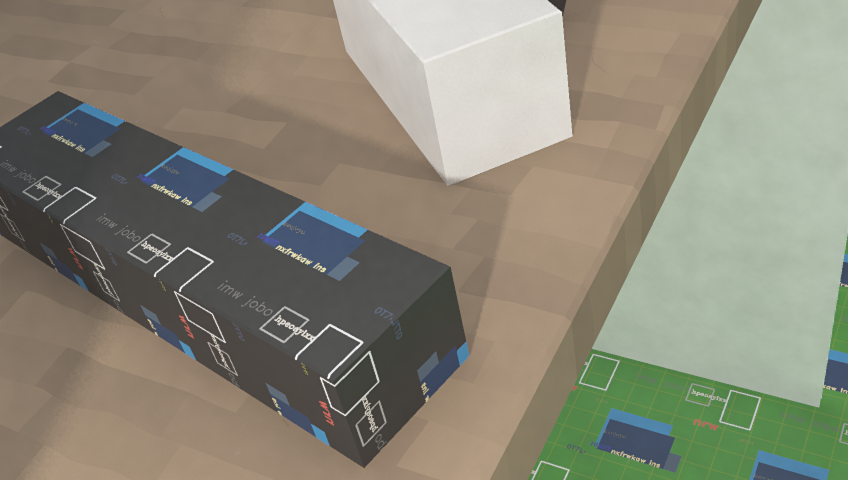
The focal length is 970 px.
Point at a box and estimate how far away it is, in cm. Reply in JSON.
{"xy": [234, 272], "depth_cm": 27.2}
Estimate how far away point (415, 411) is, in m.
0.271
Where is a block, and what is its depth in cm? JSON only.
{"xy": [465, 75], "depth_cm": 32.0}
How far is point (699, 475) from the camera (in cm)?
130.5
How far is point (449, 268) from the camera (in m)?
0.259
